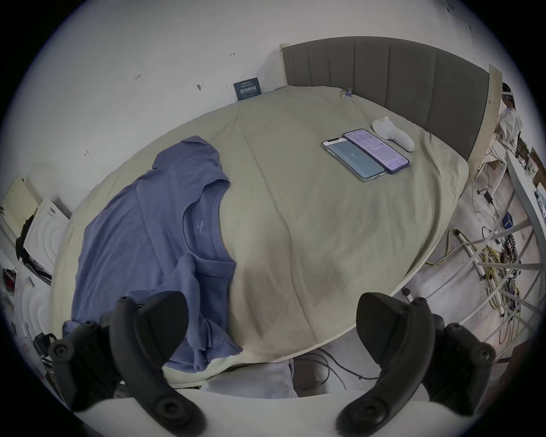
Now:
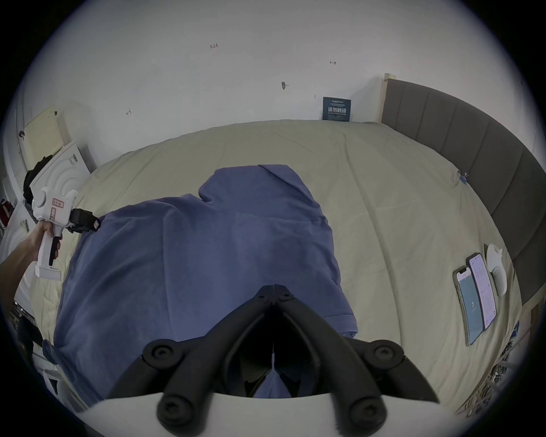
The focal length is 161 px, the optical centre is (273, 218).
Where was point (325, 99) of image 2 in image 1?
[235, 85]
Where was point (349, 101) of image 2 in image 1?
[256, 79]
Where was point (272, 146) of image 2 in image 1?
[193, 132]
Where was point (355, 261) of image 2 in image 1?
[231, 158]
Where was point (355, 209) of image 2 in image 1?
[235, 139]
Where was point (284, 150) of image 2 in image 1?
[200, 131]
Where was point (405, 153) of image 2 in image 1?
[294, 97]
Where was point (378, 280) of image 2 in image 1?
[244, 160]
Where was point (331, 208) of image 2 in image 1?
[221, 144]
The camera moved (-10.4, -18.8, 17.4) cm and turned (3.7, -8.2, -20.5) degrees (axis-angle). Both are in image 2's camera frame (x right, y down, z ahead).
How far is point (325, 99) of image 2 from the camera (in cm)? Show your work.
Same point in image 1: (235, 85)
Lens distortion: too large to triangulate
Estimated depth ~ 71.2 cm
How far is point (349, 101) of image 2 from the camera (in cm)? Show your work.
Same point in image 1: (256, 79)
Lens distortion: too large to triangulate
Estimated depth ~ 71.1 cm
